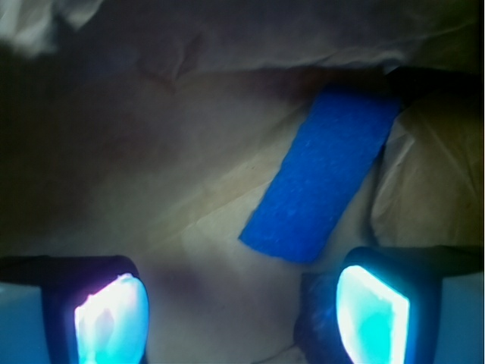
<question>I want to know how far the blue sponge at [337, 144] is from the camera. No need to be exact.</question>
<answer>3 in</answer>
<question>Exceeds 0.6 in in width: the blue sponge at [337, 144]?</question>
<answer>yes</answer>
